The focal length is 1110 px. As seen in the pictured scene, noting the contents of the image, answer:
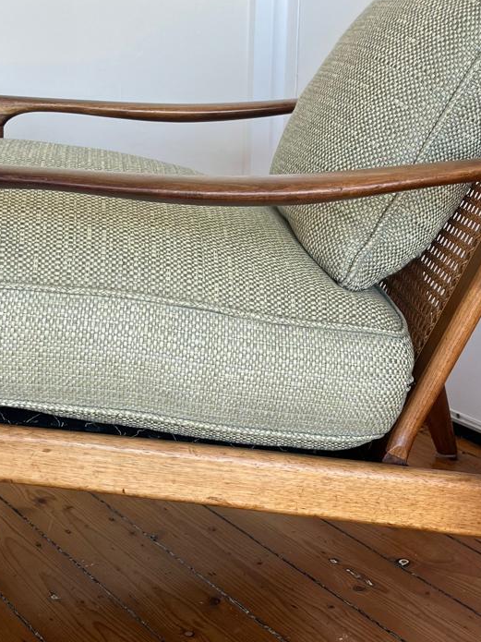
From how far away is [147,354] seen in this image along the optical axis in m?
1.10

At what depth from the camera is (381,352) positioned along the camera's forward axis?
114 cm

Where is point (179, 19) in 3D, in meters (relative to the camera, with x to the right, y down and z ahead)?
(-0.13, -0.64, 2.35)

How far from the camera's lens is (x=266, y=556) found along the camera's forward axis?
159 cm

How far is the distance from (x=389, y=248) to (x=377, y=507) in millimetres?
283

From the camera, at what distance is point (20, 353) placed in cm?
111

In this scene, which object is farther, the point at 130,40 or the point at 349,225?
the point at 130,40

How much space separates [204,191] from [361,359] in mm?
247

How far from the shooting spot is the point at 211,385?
112cm

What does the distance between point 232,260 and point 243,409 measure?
0.17 m

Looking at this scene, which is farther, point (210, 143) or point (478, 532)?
point (210, 143)

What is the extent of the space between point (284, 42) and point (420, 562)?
124cm

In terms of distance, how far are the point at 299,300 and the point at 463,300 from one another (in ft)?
0.59

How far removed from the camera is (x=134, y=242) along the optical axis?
1.18 m

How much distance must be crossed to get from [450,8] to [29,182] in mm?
562

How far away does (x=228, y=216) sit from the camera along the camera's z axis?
1387 mm

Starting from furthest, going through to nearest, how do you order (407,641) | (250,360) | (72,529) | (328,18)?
(328,18) → (72,529) → (407,641) → (250,360)

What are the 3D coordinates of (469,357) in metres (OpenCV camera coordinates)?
(0.42, 0.07, 2.02)

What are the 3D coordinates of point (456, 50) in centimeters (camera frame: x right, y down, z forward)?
(24, -30, 124)

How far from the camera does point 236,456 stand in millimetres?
1144

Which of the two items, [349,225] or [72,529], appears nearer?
[349,225]

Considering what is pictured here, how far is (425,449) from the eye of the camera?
1.95 metres

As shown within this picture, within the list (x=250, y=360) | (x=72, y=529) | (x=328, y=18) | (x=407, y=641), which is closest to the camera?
(x=250, y=360)
